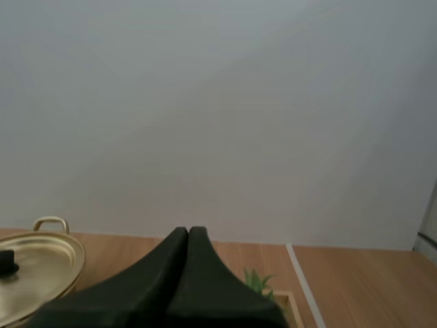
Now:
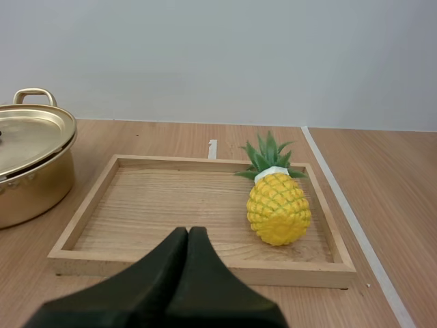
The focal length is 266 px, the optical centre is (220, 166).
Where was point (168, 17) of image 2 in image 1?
[172, 157]
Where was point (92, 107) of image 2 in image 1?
[97, 223]
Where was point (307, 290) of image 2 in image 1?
out of view
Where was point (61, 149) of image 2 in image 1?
[71, 284]
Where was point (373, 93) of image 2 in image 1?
[346, 217]
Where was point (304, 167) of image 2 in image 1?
[287, 297]
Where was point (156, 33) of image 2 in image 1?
[161, 167]
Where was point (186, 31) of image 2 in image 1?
[186, 167]
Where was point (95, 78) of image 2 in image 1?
[104, 200]
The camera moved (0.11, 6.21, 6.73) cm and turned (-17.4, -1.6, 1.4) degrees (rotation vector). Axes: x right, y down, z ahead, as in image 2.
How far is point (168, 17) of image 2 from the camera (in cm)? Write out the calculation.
In image 1: (172, 157)
Lens distortion: small
Without the rotation = (172, 157) rotated by (17.4, 1.6, -1.4) degrees = (176, 74)
Parallax in y = 74 − 17 = 57 px
Pixels from centre = 74 − 166 = -92 px
Depth = (focal length × move down − pixels from centre × move ahead) / parallax = (266 × 6.21 − (-92) × 6.73) / 57 = (1651.86 − (-619.16)) / 57 = 2271.02 / 57 = 39.8 cm
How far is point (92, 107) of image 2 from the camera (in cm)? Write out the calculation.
In image 1: (97, 223)
Lens distortion: small
Without the rotation = (97, 223) rotated by (17.4, 1.6, -1.4) degrees = (109, 144)
Parallax in y = 144 − 107 = 37 px
Pixels from centre = 144 − 166 = -22 px
Depth = (focal length × move down − pixels from centre × move ahead) / parallax = (266 × 6.21 − (-22) × 6.73) / 37 = (1651.86 − (-148.06)) / 37 = 1799.92 / 37 = 48.6 cm
